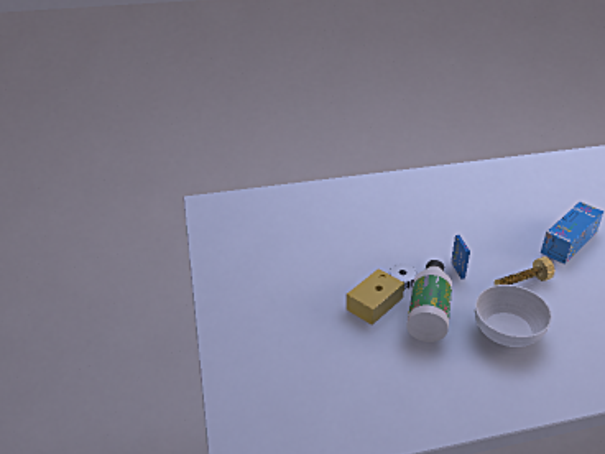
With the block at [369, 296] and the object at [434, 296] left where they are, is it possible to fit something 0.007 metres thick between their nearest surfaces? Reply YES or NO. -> YES
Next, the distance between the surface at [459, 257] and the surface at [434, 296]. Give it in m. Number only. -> 0.141
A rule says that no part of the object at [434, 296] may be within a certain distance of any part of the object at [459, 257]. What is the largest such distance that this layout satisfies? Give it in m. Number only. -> 0.033
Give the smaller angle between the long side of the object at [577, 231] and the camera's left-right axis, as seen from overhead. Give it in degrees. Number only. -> 45
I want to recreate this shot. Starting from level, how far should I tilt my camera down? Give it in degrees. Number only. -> 36
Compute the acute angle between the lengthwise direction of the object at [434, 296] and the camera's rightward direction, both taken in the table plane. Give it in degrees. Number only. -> 76
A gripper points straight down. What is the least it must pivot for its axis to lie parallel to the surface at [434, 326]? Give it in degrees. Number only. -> 1
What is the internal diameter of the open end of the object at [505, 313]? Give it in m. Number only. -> 0.107
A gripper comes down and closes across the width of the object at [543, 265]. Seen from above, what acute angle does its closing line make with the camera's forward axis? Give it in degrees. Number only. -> 22
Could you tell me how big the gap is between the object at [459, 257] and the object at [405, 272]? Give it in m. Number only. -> 0.072
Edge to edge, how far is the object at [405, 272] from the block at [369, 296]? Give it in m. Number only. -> 0.011
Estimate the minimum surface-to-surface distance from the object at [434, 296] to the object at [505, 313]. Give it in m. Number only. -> 0.036
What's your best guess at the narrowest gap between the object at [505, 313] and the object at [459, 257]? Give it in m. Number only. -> 0.071
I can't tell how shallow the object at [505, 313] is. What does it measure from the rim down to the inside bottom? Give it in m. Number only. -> 0.040
